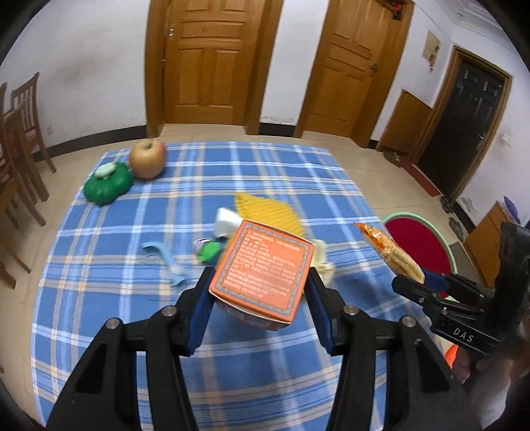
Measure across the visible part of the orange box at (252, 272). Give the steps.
Actual span ≈ 4.4 cm
Edges: (220, 261), (303, 290)
Apparent span = √((303 − 220)² + (290 − 261)²) = 88 px
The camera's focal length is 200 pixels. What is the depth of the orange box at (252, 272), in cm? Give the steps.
Distance from the camera = focal length × actual span ÷ apparent span = 200 × 4.4 ÷ 88 = 10.0 cm
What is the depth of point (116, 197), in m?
0.262
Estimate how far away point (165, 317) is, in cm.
6.9
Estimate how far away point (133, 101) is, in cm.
118.9
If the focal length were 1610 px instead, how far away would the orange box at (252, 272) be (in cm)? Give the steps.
Distance from the camera = focal length × actual span ÷ apparent span = 1610 × 4.4 ÷ 88 = 80.5 cm
